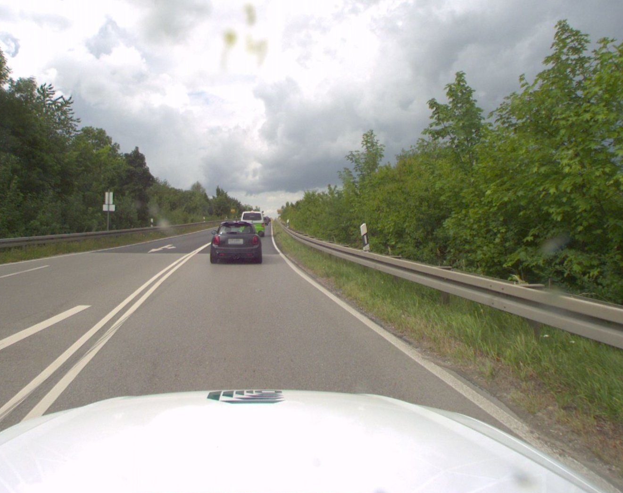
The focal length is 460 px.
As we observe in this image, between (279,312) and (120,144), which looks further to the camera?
(120,144)

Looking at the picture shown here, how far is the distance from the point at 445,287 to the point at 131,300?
17.9 ft

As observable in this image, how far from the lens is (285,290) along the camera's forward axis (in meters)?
9.68

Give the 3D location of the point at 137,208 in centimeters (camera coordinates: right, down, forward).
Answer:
(-1387, -295, 3410)

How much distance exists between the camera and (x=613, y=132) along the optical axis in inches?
241

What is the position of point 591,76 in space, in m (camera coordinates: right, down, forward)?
(3.51, -2.17, 6.42)

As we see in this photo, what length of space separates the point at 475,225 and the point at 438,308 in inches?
145

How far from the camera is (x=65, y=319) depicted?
21.6 ft

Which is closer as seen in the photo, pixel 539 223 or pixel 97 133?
pixel 539 223

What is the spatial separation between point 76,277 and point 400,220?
886 cm

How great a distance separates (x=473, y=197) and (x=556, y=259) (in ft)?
6.73

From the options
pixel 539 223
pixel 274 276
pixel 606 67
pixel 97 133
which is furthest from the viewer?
pixel 97 133

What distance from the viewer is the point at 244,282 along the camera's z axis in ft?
35.4

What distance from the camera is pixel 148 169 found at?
3464 centimetres

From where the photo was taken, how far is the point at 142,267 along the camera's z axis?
13585mm

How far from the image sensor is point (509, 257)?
895 centimetres

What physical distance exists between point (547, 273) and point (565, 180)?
2660 millimetres

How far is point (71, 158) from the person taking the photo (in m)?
31.3

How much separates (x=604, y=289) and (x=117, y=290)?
837 centimetres

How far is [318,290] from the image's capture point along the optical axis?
9455 millimetres

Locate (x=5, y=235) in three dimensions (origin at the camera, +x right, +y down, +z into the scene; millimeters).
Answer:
(-13082, -407, 17649)

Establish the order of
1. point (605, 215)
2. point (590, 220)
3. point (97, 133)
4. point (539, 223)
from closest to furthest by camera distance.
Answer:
point (605, 215)
point (590, 220)
point (539, 223)
point (97, 133)

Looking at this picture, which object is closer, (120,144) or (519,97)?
(519,97)
